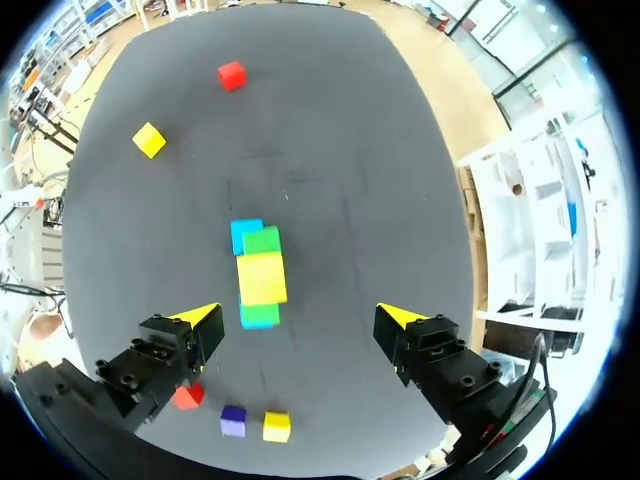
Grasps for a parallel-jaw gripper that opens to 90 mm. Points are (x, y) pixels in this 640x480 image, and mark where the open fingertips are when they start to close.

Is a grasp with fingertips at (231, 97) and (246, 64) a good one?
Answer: Yes

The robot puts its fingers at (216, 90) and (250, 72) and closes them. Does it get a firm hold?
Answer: Yes

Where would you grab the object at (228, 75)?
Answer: [[215, 86], [248, 72]]

